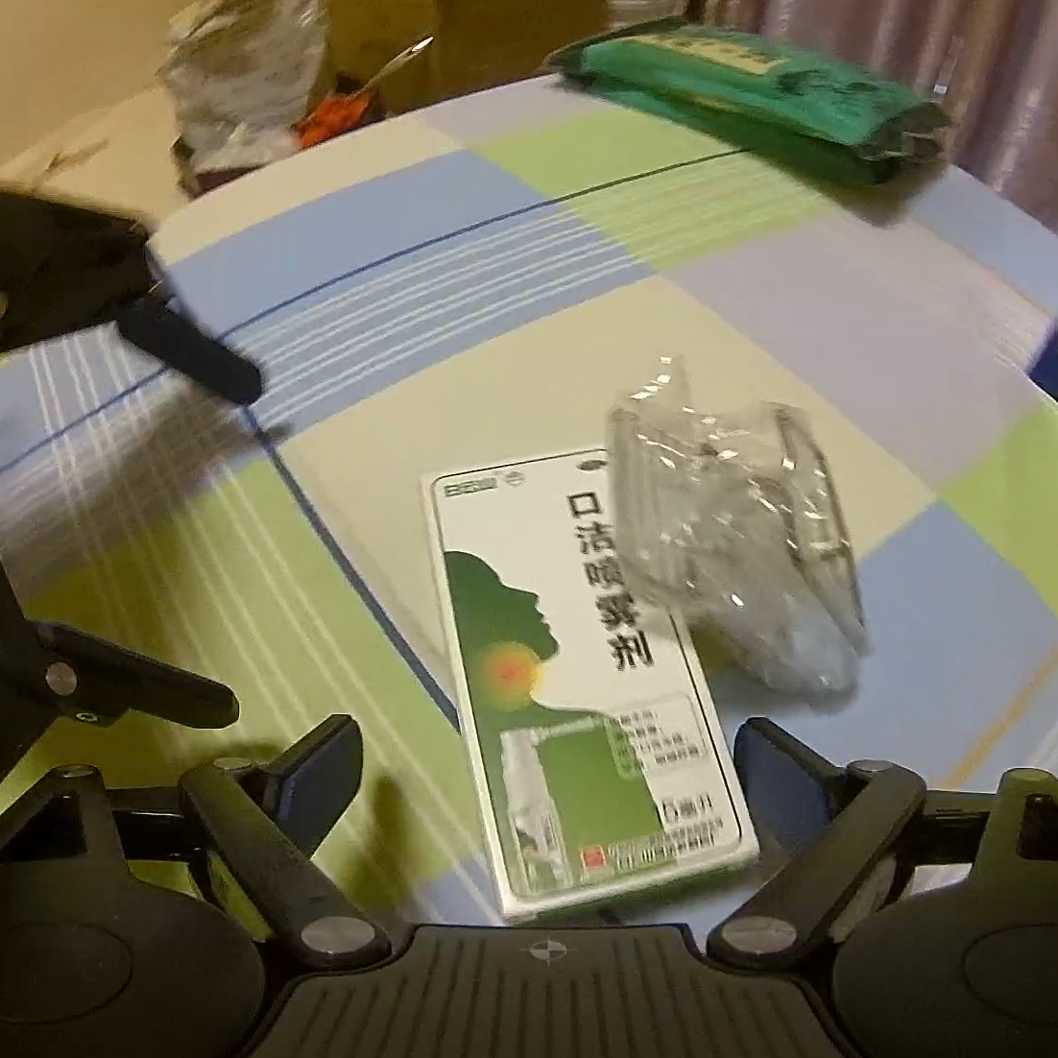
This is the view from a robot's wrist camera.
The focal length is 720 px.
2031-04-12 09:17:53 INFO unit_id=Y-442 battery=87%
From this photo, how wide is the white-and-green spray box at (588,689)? about 5.3 cm
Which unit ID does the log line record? Y-442
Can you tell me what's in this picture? A black gripper reaches over a table with a colourful checked cloth, where a printed box lies beside a crumpled clear plastic wrapper, with a shiny packet near the far edge.
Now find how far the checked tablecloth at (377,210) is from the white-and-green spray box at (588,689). about 26.2 cm
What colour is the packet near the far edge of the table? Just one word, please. Green
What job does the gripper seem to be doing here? Probably picking up the box
